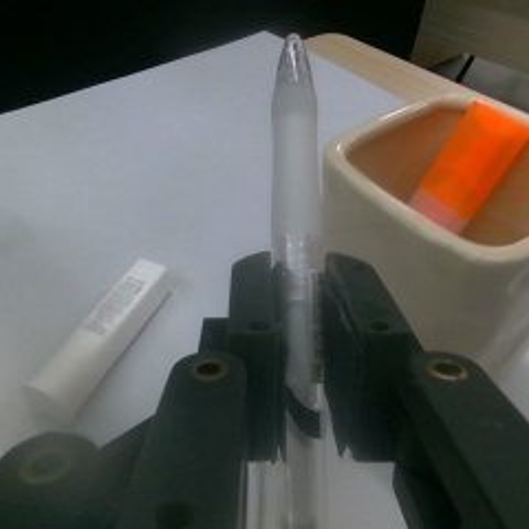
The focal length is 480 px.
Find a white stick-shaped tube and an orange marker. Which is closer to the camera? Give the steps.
White stick-shaped tube: at (71, 373), depth ~ 21.0 cm
Orange marker: at (490, 137), depth ~ 17.6 cm
Depths: 17.6 < 21.0
Closer to the camera: orange marker
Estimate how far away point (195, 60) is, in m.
0.489
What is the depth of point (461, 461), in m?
0.052
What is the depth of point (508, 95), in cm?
175.3
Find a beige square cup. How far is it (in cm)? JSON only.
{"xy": [477, 283], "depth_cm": 13.5}
